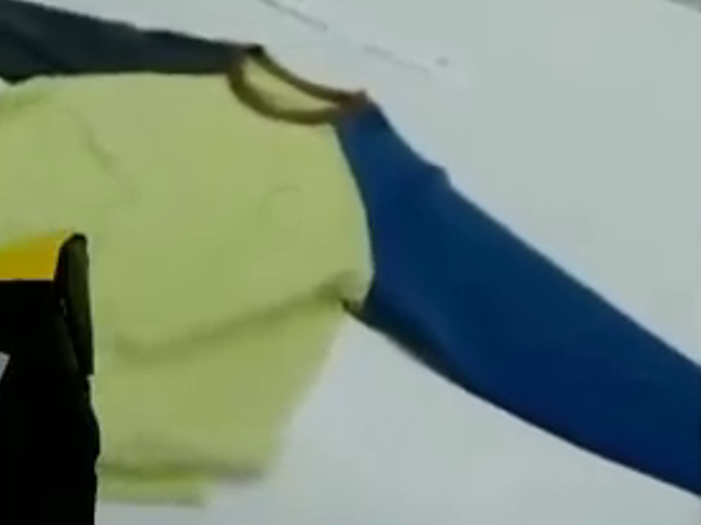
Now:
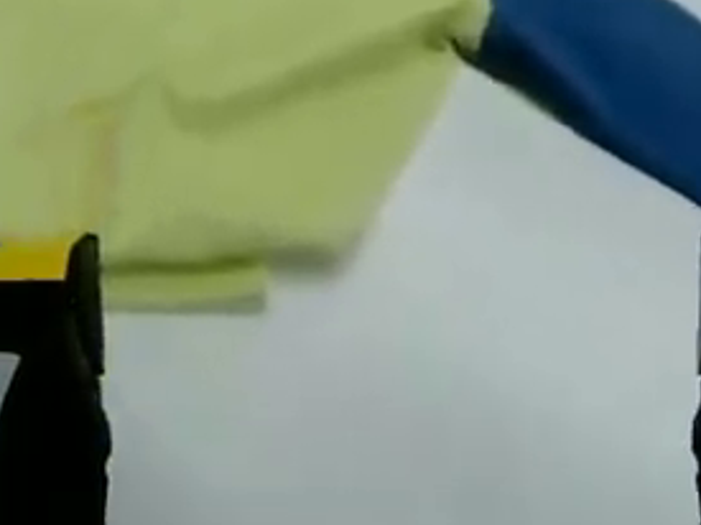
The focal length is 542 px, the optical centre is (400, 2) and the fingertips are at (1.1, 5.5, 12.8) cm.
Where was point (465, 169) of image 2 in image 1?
[353, 417]
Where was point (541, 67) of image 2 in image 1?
[418, 325]
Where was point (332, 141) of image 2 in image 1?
[243, 384]
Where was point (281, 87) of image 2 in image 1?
[198, 336]
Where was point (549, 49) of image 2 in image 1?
[425, 311]
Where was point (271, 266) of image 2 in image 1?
[198, 479]
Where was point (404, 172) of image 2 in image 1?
[301, 411]
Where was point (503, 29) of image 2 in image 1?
[384, 292]
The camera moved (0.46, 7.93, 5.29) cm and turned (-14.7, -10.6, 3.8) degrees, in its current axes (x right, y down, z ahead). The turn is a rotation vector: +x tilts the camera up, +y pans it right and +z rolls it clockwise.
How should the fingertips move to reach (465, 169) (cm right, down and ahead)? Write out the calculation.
Same point in image 1: (353, 417)
Lens distortion: too large to triangulate
Depth by eye ≈ 21.7 cm
Right of the camera ≈ 2.7 cm
Down from the camera ≈ 7.0 cm
Offset = (right, down, depth) - fingertips = (2.7, 7.0, 21.7) - (1.1, 5.5, 12.8) = (1.6, 1.5, 8.9) cm
If I closed now, would that point be between the fingertips? no
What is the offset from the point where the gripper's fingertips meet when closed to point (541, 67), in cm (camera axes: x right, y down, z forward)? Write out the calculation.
Same point in image 1: (418, 325)
Lens distortion: too large to triangulate
Depth by eye ≈ 25.0 cm
Right of the camera ≈ 6.7 cm
Down from the camera ≈ 3.1 cm
Offset = (right, down, depth) - fingertips = (6.7, 3.1, 25.0) - (1.1, 5.5, 12.8) = (5.6, -2.4, 12.2) cm
If I closed now, would that point be between the fingertips? no
